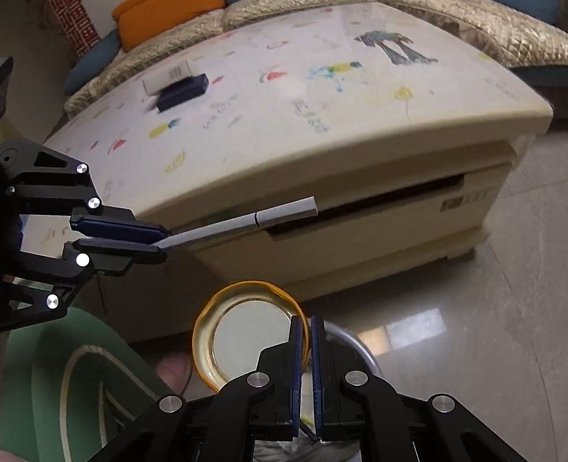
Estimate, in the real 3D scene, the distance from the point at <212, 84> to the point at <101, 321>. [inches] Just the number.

16.2

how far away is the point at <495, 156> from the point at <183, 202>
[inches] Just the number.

17.9

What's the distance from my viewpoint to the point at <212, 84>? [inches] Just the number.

17.2

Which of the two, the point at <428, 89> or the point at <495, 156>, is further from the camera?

point at <495, 156>

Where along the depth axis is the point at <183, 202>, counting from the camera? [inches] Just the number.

11.4

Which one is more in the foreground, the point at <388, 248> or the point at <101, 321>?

point at <101, 321>

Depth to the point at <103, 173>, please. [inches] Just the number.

15.0

